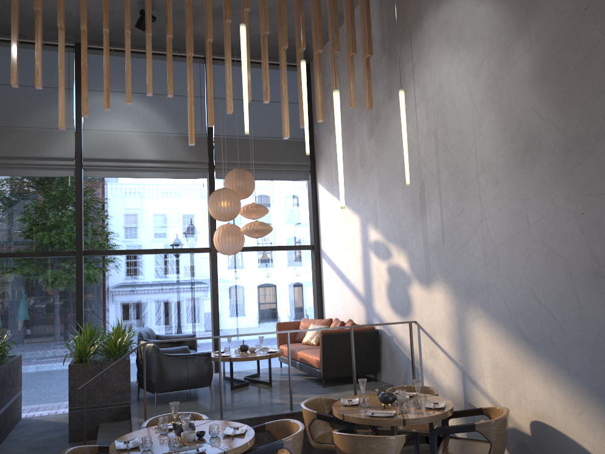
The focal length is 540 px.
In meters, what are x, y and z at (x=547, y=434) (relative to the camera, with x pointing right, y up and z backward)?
(2.03, -1.72, -4.48)

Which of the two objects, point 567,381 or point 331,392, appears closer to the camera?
point 567,381

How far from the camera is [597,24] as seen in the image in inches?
156

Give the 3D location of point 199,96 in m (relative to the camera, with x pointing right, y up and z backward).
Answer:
(-1.75, 2.22, -9.18)

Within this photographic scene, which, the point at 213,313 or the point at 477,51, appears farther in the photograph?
the point at 213,313

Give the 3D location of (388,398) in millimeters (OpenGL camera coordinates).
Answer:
(788, -1573, -4938)

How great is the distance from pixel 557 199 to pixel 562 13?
147 cm

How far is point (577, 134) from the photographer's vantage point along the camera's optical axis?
13.6ft

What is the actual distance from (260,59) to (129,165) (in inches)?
118

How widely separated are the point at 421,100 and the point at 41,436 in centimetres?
617

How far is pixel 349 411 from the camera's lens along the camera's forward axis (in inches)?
189

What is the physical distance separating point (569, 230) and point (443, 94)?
2.25 meters

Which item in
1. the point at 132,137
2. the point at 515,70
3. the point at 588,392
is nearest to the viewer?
the point at 588,392

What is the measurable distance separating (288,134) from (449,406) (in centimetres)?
360

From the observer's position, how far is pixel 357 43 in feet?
26.0

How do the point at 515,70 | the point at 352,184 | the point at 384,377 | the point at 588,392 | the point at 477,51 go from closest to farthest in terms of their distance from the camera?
the point at 588,392
the point at 515,70
the point at 477,51
the point at 384,377
the point at 352,184

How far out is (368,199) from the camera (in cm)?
764

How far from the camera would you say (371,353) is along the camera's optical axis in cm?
722

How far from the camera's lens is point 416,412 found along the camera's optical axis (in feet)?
15.2

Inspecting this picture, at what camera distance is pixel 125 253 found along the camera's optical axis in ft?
28.0

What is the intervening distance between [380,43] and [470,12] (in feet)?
6.54

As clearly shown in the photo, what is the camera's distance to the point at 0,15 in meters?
7.66

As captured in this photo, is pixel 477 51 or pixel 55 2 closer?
pixel 477 51
